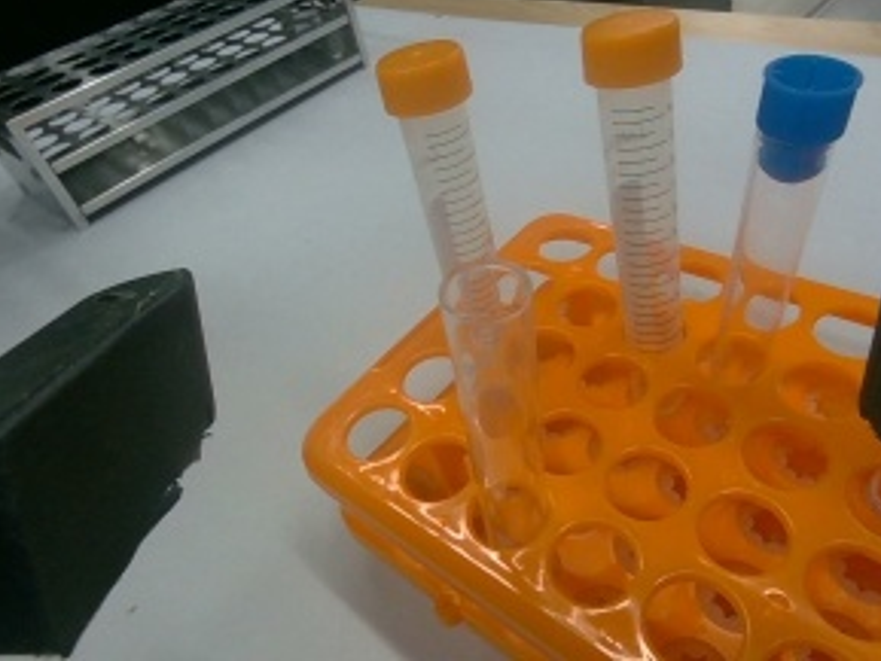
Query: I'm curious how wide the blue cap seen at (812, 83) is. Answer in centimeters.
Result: 1.4 centimeters
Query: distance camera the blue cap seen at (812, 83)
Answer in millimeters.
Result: 122 millimeters
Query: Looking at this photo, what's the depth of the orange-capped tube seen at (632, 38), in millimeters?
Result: 135 millimeters
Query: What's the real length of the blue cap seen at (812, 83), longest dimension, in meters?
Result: 0.023 meters
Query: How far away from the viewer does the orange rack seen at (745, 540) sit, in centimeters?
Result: 14.0 centimeters
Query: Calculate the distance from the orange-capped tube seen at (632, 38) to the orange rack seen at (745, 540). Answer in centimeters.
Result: 10.8 centimeters
